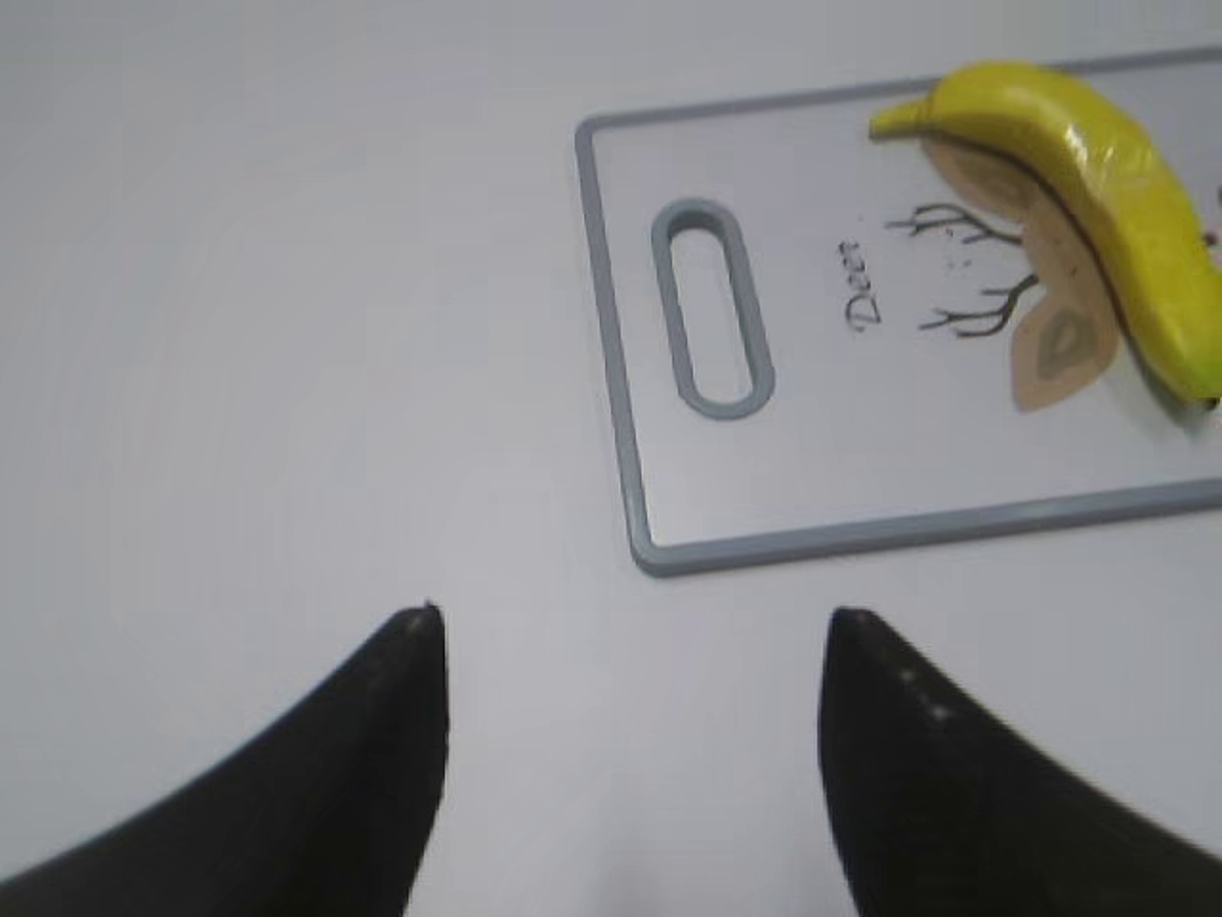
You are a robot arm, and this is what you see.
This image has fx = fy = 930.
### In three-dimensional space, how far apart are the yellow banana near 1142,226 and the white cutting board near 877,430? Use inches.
5.2

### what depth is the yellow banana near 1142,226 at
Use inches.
14.6

